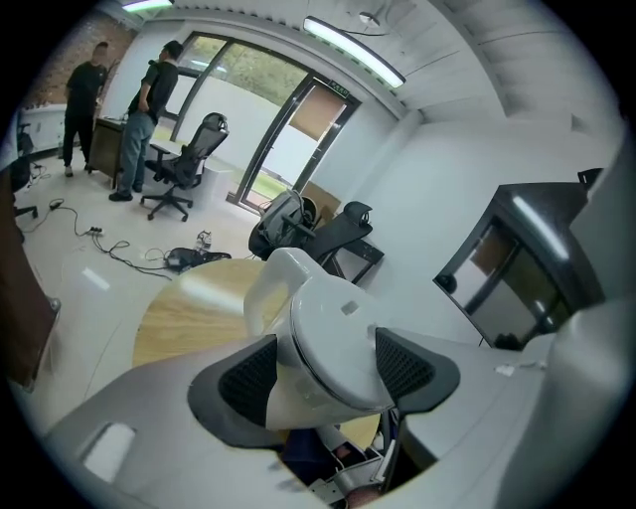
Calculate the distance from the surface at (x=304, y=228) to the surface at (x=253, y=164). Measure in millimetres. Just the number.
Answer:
1958
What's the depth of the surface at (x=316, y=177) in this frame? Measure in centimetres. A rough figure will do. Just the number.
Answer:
208
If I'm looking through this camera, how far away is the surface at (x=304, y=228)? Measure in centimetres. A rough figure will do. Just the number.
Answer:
83
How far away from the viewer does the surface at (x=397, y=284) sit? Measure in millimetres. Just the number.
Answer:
1100
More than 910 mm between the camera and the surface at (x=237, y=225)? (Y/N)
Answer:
Y
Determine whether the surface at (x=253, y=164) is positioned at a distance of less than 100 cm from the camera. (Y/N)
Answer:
N
